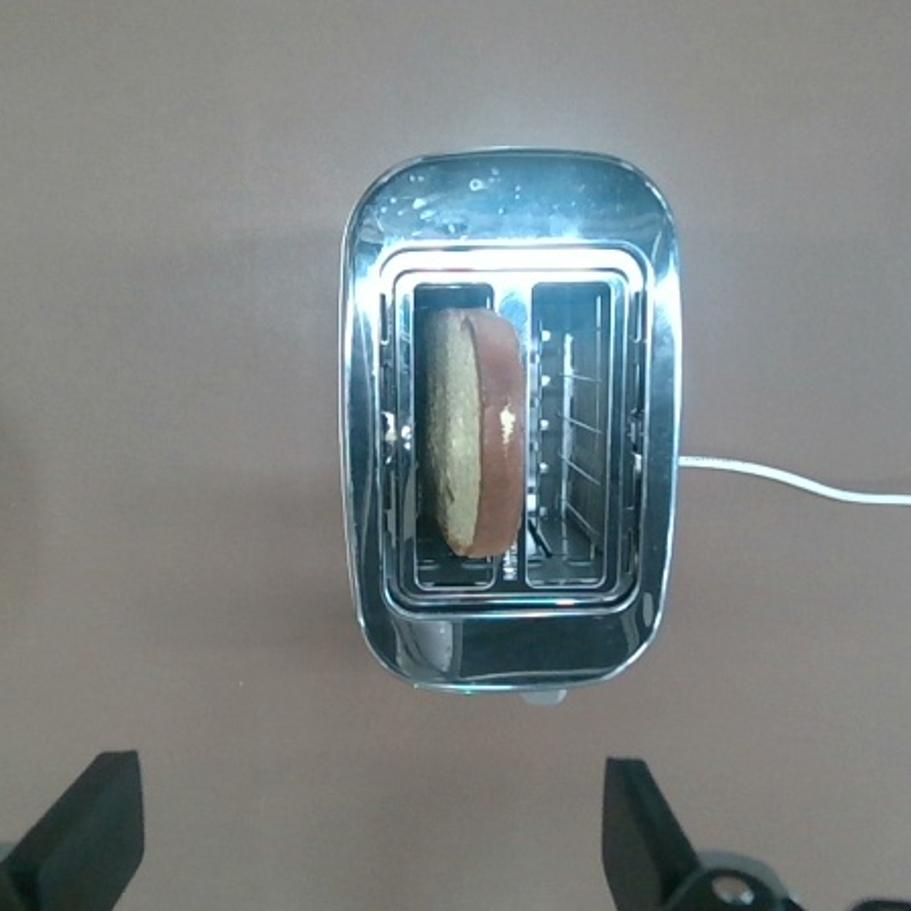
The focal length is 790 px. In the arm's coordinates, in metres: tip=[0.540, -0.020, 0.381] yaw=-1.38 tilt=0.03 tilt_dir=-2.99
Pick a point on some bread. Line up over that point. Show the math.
Bread: at (475, 396)
Going straight down, the gripper lands at: (406, 552)
Offset right in the picture ≈ 0.030 m
Offset up in the picture ≈ 0.074 m
Picture right, in the arm's axes = (cos(yaw), sin(yaw)) = (cos(-1.38), sin(-1.38)) = (0.190, -0.982)
Picture up, in the arm's axes = (-sin(yaw), cos(yaw)) = (0.982, 0.190)
Move = offset right × picture right + offset up × picture up = 0.030 × (0.190, -0.982) + 0.074 × (0.982, 0.190) = (0.078, -0.015) m
Target = tip + move = (0.540, -0.020) + (0.078, -0.015) = (0.618, -0.035) m
Distance to move = √(0.078² + (-0.015)²) = 0.079 m
Lined up to begin with (within 0.02 m)? 0.079 ≥ 0.02, so no
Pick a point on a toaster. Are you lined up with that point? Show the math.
Toaster: at (556, 242)
Going straight down, the gripper lands at: (406, 552)
Offset right in the picture ≈ 0.069 m
Offset up in the picture ≈ 0.139 m
Picture right, in the arm's axes = (cos(yaw), sin(yaw)) = (cos(-1.38), sin(-1.38)) = (0.190, -0.982)
Picture up, in the arm's axes = (-sin(yaw), cos(yaw)) = (0.982, 0.190)
Move = offset right × picture right + offset up × picture up = 0.069 × (0.190, -0.982) + 0.139 × (0.982, 0.190) = (0.150, -0.041) m
Target = tip + move = (0.540, -0.020) + (0.150, -0.041) = (0.690, -0.061) m
Distance to move = √(0.150² + (-0.041)²) = 0.156 m
Lined up (within 0.02 m)? 0.156 ≥ 0.02, so no
